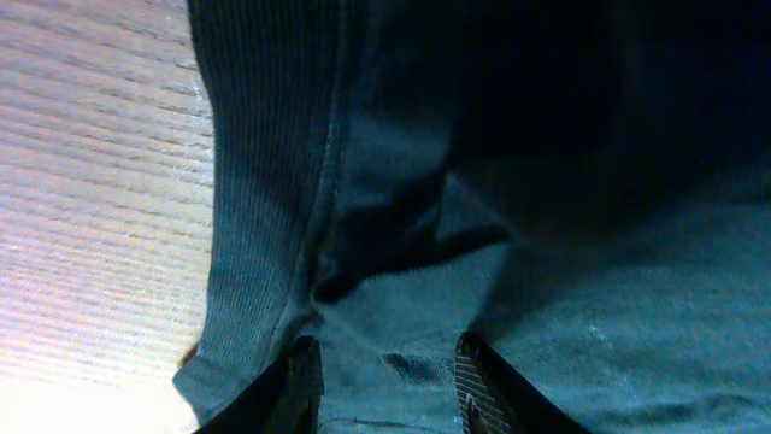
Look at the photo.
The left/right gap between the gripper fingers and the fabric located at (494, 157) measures 20 millimetres right.
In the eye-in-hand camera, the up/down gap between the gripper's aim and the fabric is 51 millimetres up.
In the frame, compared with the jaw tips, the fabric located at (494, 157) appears higher.
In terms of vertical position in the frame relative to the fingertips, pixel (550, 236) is further up.
